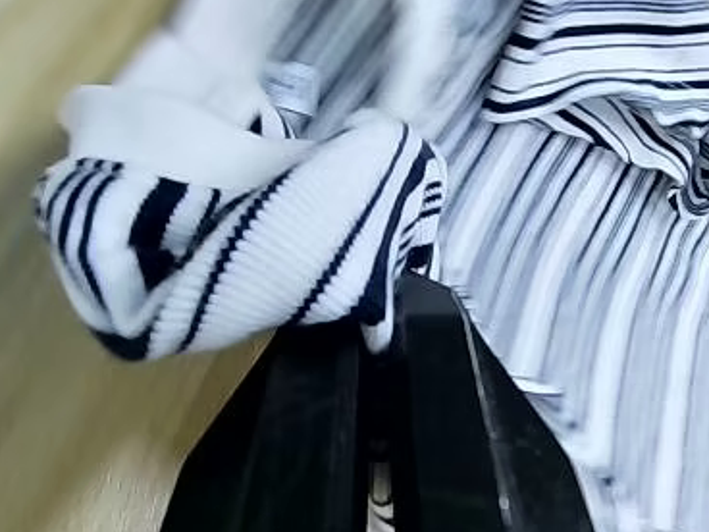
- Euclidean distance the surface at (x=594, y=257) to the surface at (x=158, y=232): 16.6 centimetres
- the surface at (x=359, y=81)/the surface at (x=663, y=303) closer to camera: The surface at (x=359, y=81)
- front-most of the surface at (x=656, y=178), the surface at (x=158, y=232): The surface at (x=158, y=232)
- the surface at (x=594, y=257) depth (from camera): 19.8 centimetres
